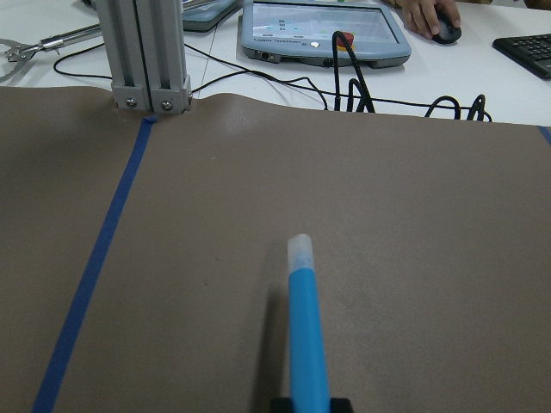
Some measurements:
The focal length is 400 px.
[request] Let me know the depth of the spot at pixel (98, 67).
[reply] 64.0 centimeters
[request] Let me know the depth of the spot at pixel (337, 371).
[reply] 22.5 centimeters
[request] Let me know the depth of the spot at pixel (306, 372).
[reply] 15.9 centimeters
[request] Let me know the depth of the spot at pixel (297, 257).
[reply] 23.2 centimeters
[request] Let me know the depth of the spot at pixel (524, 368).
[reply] 23.6 centimeters
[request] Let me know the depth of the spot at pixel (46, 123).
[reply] 35.9 centimeters
